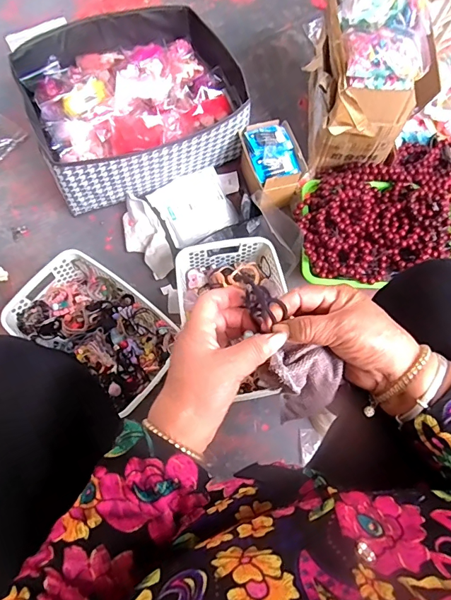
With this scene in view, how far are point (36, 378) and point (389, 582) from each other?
0.329 m

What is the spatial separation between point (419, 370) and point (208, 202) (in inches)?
26.52

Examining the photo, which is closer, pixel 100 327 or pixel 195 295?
pixel 100 327

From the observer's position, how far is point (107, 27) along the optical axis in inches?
35.53

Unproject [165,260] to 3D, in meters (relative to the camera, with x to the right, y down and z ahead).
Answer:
(-0.128, -0.083, 0.874)

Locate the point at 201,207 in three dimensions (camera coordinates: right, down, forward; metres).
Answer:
(-0.052, -0.201, 0.900)

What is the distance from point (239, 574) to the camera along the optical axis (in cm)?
21.5

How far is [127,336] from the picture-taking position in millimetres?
746

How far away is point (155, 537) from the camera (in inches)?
10.78

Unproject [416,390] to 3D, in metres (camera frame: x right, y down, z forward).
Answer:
(0.145, 0.069, 0.314)

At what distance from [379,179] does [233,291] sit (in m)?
0.655

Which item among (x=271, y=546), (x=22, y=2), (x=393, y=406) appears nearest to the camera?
(x=271, y=546)

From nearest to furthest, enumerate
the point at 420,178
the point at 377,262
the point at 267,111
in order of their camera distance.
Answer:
1. the point at 377,262
2. the point at 420,178
3. the point at 267,111

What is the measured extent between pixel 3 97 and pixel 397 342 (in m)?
1.088

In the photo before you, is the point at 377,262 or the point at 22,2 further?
the point at 22,2

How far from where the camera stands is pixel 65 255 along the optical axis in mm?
788

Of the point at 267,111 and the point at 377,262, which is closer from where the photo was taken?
the point at 377,262

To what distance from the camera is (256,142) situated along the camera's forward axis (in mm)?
845

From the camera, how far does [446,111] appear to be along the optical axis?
102.8cm

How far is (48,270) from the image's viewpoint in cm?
78.3

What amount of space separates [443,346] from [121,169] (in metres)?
0.634

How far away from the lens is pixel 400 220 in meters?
0.812

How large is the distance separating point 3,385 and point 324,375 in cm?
28.7
